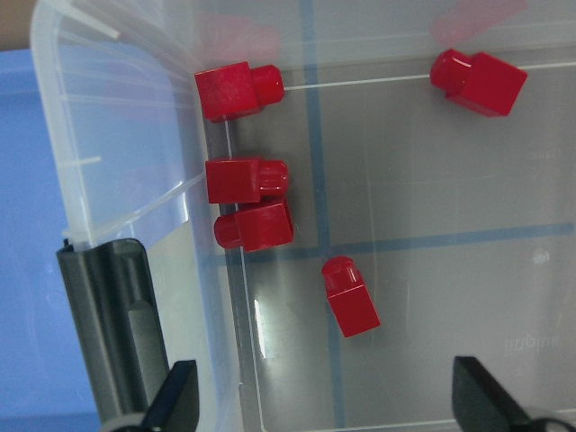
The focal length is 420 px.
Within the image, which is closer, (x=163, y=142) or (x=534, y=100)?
(x=163, y=142)

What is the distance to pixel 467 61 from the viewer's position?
0.287 meters

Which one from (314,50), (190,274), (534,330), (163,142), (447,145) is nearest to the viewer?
(163,142)

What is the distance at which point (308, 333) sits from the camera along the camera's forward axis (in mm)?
368

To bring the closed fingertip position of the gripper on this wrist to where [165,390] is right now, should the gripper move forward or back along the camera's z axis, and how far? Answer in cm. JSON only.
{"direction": "back", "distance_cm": 3.7}

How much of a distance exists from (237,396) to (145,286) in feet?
0.789

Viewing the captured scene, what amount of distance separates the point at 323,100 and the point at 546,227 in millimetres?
213

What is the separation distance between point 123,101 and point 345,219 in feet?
0.652

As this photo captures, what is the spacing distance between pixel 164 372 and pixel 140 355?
14 millimetres

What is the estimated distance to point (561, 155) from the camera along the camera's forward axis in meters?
0.332

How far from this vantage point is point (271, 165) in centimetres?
30.6

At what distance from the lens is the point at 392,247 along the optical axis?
1.150 feet

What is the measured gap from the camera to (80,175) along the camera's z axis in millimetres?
162

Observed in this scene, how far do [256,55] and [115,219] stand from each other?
166 millimetres

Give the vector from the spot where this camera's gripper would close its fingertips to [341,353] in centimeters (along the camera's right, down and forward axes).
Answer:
(3.3, 6.4, 21.3)

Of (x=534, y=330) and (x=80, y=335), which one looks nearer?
(x=80, y=335)

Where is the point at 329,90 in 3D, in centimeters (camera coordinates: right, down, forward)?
(3.0, -9.8, 32.0)

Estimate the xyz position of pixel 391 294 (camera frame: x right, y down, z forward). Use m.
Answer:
(0.087, 0.067, 0.361)

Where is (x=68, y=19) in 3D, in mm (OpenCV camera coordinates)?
(-83, -74, 155)

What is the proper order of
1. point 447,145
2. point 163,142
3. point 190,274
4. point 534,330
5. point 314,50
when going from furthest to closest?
point 534,330
point 447,145
point 314,50
point 190,274
point 163,142

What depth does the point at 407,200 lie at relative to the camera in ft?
1.119

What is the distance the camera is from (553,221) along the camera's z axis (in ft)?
1.132

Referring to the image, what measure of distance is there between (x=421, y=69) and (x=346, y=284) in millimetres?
173

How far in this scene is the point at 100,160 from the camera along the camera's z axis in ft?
0.580

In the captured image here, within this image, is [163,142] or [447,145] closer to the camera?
[163,142]

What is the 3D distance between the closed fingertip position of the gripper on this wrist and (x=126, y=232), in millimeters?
106

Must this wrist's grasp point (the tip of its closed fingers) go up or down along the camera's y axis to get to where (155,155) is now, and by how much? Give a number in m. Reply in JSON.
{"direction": "up", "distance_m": 0.093}
